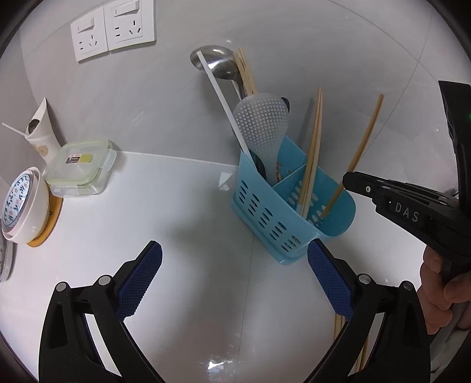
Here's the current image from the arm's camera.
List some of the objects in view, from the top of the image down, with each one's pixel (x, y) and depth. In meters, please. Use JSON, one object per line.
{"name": "metal ladle", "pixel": [220, 60], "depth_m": 0.151}
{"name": "wooden chopstick", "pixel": [246, 82], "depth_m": 0.168}
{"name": "wooden chopstick", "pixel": [254, 90], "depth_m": 0.176}
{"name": "translucent plastic rice paddle", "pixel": [261, 119], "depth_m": 0.187}
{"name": "white plastic stick", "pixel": [245, 148], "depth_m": 0.206}
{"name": "wooden chopstick", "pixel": [302, 198], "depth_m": 0.232}
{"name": "wooden chopstick", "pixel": [306, 206], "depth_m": 0.235}
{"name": "blue plastic utensil basket", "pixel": [270, 212], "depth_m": 0.230}
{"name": "wooden chopstick", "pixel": [338, 318], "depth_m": 0.221}

